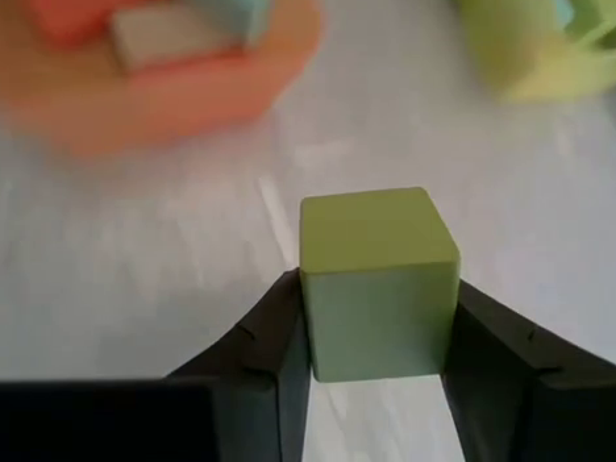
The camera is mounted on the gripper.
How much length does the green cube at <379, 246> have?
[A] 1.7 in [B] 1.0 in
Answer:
[A]
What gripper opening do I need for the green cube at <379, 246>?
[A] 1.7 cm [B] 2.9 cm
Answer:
[B]
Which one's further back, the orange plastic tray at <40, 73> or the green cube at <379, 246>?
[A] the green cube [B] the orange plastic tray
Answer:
[B]
